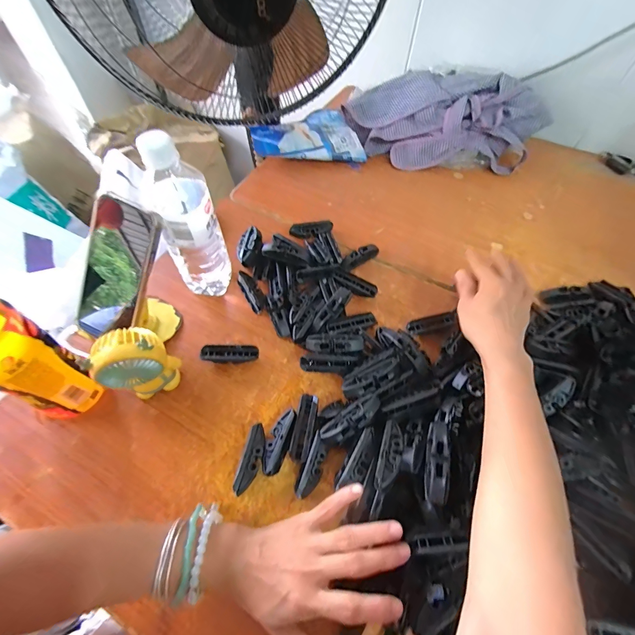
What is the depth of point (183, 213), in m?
0.351
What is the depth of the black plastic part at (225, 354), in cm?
40.4
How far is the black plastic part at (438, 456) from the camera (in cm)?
30.3
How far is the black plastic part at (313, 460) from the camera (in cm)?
33.6
